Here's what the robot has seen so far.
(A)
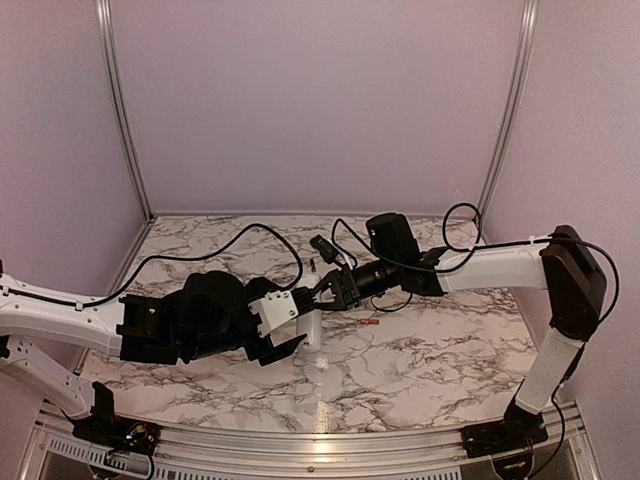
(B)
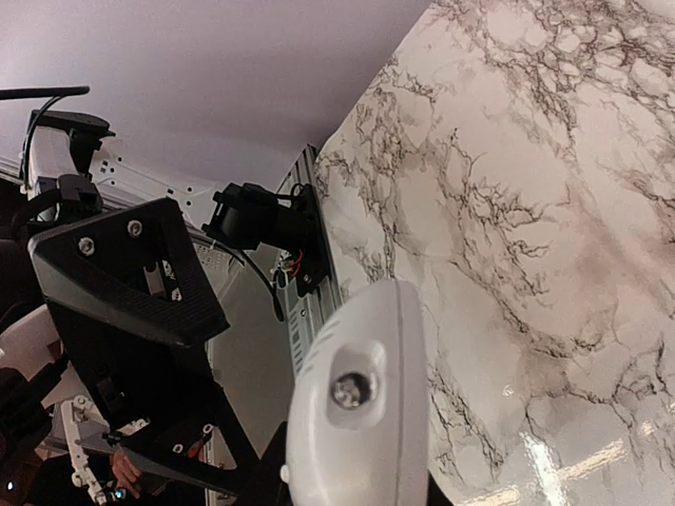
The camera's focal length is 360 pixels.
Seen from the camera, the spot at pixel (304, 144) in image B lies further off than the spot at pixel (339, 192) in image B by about 0.17 m.
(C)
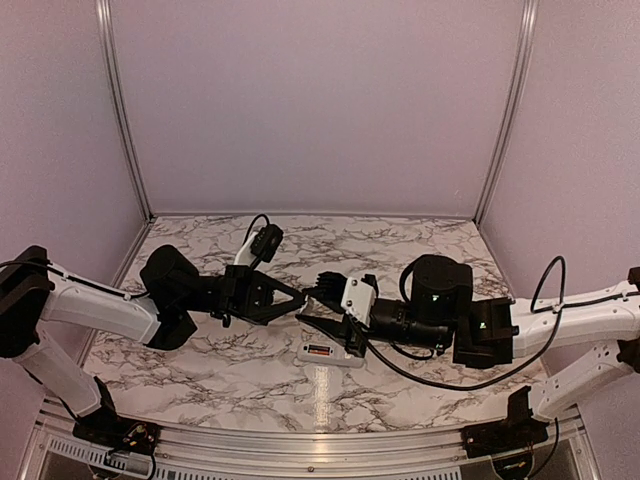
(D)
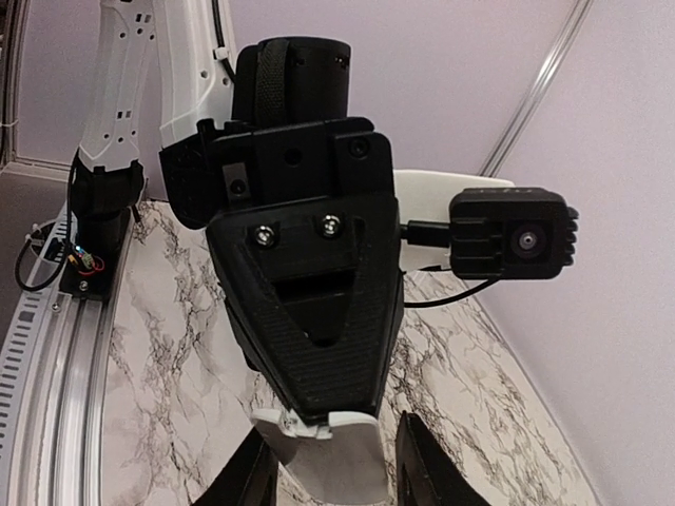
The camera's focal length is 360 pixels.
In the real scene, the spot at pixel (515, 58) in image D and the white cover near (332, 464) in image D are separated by 0.87 m, point to point.
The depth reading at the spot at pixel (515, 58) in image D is 0.67 m.
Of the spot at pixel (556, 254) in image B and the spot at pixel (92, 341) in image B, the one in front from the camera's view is the spot at pixel (92, 341) in image B.
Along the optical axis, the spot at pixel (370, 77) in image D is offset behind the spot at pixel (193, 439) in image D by 0.31 m.
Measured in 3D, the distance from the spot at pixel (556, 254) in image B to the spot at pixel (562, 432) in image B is 0.12 m.
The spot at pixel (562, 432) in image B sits 0.17 m from the camera.
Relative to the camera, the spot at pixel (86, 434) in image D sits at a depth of 0.26 m.
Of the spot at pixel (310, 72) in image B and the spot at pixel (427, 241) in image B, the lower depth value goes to the spot at pixel (427, 241) in image B.
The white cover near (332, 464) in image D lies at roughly 0.07 m from the camera.
